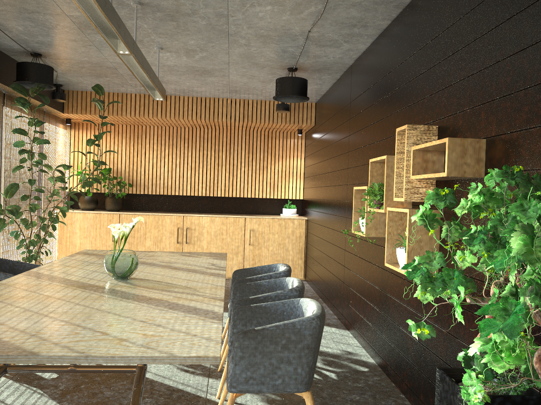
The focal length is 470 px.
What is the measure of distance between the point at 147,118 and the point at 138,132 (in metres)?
1.11

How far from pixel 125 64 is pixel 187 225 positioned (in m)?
5.21

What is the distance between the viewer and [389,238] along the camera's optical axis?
3.92 metres

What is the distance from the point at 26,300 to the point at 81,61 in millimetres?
4447

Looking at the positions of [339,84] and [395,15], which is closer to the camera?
[395,15]

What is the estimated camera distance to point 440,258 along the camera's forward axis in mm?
1877

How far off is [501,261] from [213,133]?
870 centimetres

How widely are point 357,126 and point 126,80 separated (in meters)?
3.99

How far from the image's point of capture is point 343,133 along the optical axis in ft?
21.7

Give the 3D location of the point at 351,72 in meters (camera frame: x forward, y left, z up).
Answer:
(6.29, -1.08, 1.75)

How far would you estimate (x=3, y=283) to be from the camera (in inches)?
146

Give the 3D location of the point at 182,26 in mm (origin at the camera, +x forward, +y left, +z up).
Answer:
(5066, 957, 1905)

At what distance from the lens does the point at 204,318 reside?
287cm

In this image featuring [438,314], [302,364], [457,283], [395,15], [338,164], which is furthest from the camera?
[338,164]

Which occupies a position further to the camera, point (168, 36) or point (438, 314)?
point (168, 36)

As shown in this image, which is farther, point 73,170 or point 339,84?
point 73,170

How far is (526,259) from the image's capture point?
1373 mm

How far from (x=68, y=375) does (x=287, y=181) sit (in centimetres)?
651

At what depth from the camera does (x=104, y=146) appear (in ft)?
31.9

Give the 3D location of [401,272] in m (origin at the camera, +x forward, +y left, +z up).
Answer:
(3.56, -0.99, -0.53)

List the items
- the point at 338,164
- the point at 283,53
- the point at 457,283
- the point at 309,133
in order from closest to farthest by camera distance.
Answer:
the point at 457,283 < the point at 283,53 < the point at 338,164 < the point at 309,133

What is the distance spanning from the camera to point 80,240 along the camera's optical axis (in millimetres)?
9111

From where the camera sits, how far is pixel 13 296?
330 cm
